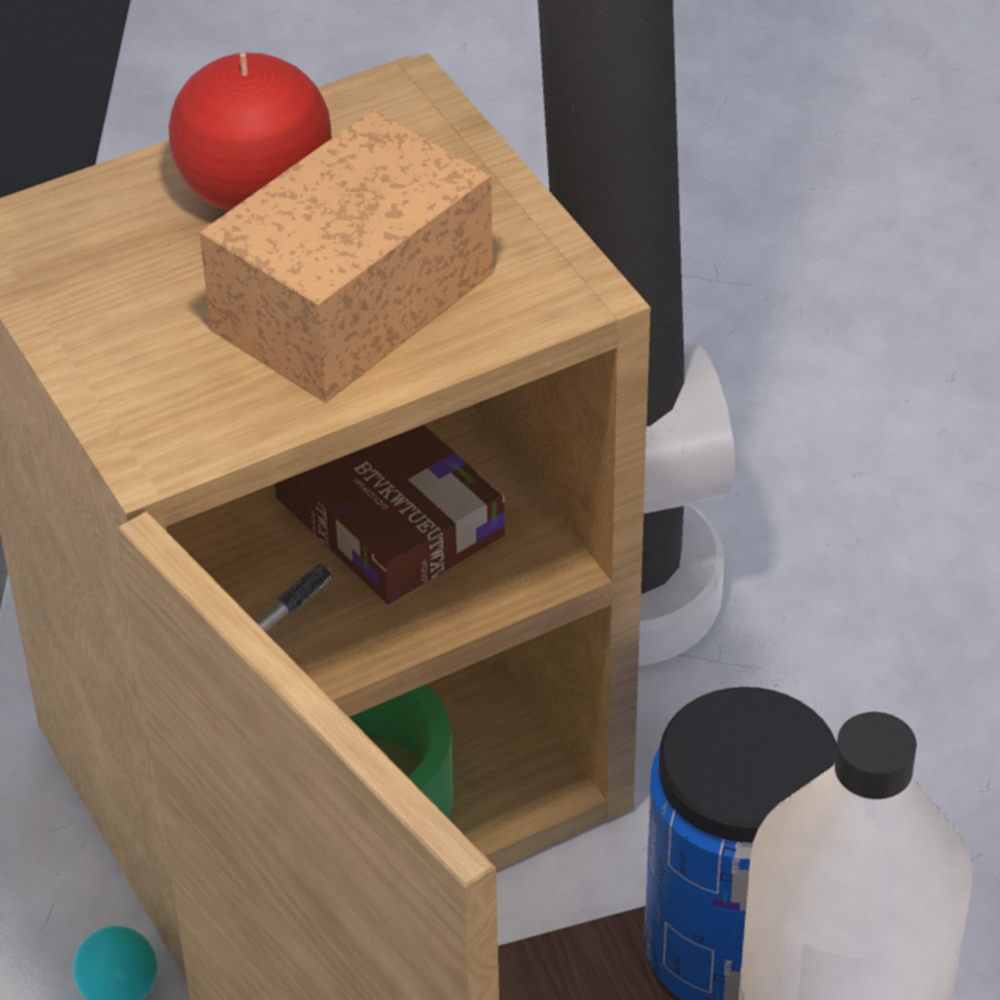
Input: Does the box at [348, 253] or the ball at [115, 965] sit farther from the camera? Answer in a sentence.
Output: Seen from the camera, of the box at [348, 253] and the ball at [115, 965] the further one is the ball.
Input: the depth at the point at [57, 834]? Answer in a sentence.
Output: Relative to the camera, the point at [57, 834] sits at a depth of 4.9 ft.
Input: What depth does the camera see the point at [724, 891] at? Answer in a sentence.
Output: The distance from the camera to the point at [724, 891] is 4.4 ft.
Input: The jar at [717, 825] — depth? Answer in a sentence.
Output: The estimated depth of the jar at [717, 825] from the camera is 4.3 ft.
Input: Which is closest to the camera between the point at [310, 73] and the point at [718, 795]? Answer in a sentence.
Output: Checking the point at [310, 73] against the point at [718, 795], the one with less depth is the point at [718, 795].
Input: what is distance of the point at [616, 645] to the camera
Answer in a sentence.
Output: The distance from the camera to the point at [616, 645] is 4.6 ft.
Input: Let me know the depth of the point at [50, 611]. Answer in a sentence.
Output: The estimated depth of the point at [50, 611] from the camera is 4.6 ft.
